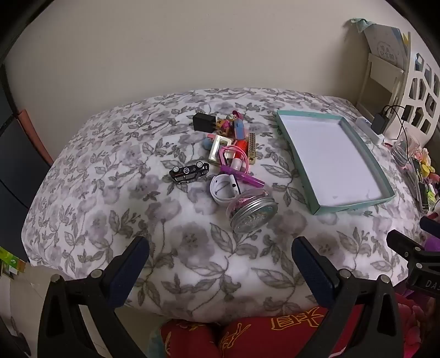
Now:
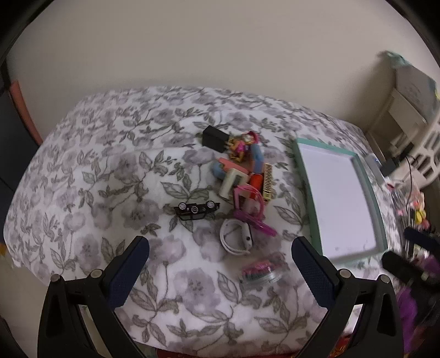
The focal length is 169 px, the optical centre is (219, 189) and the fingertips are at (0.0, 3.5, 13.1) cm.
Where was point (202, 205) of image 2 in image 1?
[192, 166]
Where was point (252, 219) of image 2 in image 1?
[238, 173]
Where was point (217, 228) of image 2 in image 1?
[208, 187]
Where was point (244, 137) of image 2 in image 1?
[228, 116]
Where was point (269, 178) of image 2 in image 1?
[253, 142]
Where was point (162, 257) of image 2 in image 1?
[160, 216]
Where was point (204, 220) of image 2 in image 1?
[197, 182]
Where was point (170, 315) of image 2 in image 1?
[165, 270]
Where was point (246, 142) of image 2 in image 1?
[230, 119]
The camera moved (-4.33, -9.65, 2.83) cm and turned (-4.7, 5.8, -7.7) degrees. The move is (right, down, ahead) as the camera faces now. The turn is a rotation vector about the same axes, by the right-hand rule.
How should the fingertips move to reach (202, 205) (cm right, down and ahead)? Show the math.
In image 1: (192, 166)
Lens distortion: small
Without the rotation = (192, 166) rotated by (4.7, -5.8, 7.7) degrees = (178, 146)
Shift in y = 146 - 205 = -59 px
Pixels from centre = 146 - 189 = -43 px
Depth = (focal length * move down - pixels from centre * move ahead) / shift = (169 * (-9.65) - (-43) * 2.83) / (-59) = (-1630.85 - (-121.69)) / (-59) = -1509.16 / (-59) = 25.6 cm
Right of the camera = (x - centre x) * depth / focal length = (202 - 219) * 25.6 / 169 = -2.6 cm
Down from the camera = (y - centre y) * depth / focal length = (205 - 189) * 25.6 / 169 = 2.4 cm
From the fingertips = (right, down, depth) - fingertips = (-2.6, 2.4, 25.6) - (0.0, 3.5, 13.1) = (-2.6, -1.1, 12.5) cm
Between the fingers? no
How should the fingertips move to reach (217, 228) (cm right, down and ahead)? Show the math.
In image 1: (208, 187)
Lens distortion: small
Without the rotation = (208, 187) rotated by (4.7, -5.8, 7.7) degrees = (192, 170)
Shift in y = 170 - 228 = -58 px
Pixels from centre = 170 - 189 = -19 px
Depth = (focal length * move down - pixels from centre * move ahead) / shift = (169 * (-9.65) - (-19) * 2.83) / (-58) = (-1630.85 - (-53.77)) / (-58) = -1577.08 / (-58) = 27.2 cm
Right of the camera = (x - centre x) * depth / focal length = (217 - 219) * 27.2 / 169 = -0.3 cm
Down from the camera = (y - centre y) * depth / focal length = (228 - 189) * 27.2 / 169 = 6.3 cm
From the fingertips = (right, down, depth) - fingertips = (-0.3, 6.3, 27.2) - (0.0, 3.5, 13.1) = (-0.3, 2.8, 14.1) cm
Between the fingers? no
